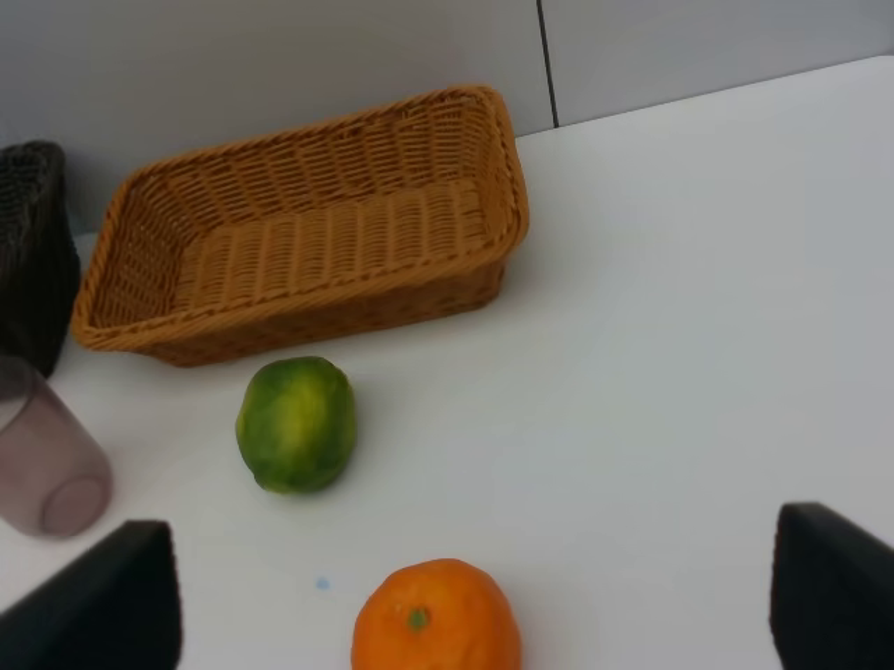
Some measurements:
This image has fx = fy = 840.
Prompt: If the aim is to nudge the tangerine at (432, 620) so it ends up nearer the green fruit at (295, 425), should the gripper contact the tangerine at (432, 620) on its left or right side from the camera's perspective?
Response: right

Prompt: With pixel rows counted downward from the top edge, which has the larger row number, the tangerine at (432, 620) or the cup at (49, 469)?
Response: the tangerine

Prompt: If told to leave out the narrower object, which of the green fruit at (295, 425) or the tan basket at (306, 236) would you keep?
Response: the tan basket

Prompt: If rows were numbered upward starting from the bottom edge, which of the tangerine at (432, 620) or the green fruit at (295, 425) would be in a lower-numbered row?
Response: the tangerine

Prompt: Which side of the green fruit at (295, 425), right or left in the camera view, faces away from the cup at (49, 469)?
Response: right

